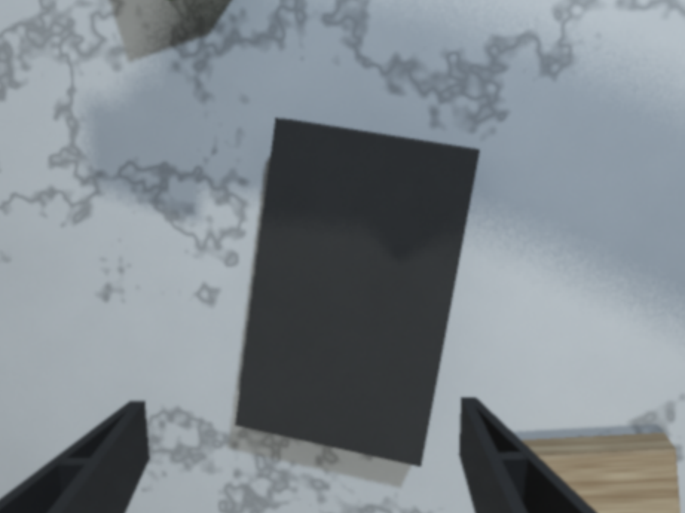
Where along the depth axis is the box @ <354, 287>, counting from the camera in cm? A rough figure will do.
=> 27 centimeters
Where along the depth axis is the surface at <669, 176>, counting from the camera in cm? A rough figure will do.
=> 27 centimeters
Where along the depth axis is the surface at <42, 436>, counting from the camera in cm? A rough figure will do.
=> 35 centimeters
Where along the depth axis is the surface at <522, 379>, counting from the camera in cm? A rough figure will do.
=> 30 centimeters
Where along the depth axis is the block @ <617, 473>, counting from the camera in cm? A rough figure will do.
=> 28 centimeters
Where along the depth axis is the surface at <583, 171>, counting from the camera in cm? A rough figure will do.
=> 28 centimeters
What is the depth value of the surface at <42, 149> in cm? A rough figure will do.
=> 32 centimeters
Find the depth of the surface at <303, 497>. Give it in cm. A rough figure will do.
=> 33 centimeters
